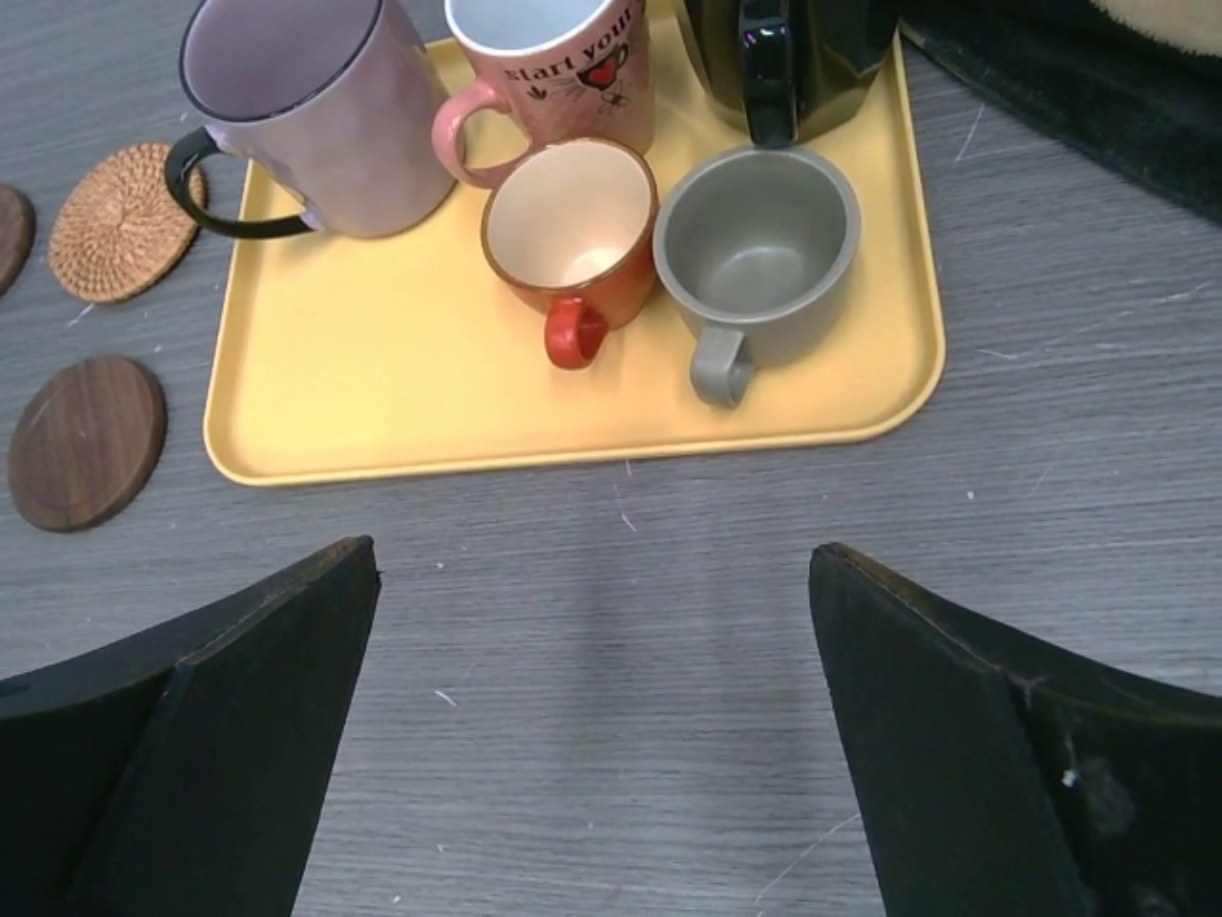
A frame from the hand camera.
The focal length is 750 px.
1. From where this photo was taken, how far away is the yellow tray? Use a full sentence.
From the viewpoint of this photo, the yellow tray is 33.2 centimeters away.
2. For the woven coaster at x=121, y=234 and the orange cup at x=566, y=234, which is farther from the camera? Use a full sentence.
Comparing how far the woven coaster at x=121, y=234 and the orange cup at x=566, y=234 are from the camera, the farther is the woven coaster.
3. The orange cup at x=566, y=234 width? Use a full sentence.
The real width of the orange cup at x=566, y=234 is roughly 5.9 centimeters.
4. What's the range from the camera to the grey cup at x=757, y=237? Use a full sentence.
From the viewpoint of this photo, the grey cup at x=757, y=237 is 28.3 centimeters away.
5. Please tell me the depth of the copper-pink cup at x=562, y=65 as seen from the camera. Use a full sentence.
The image puts the copper-pink cup at x=562, y=65 at a depth of 25.1 centimeters.
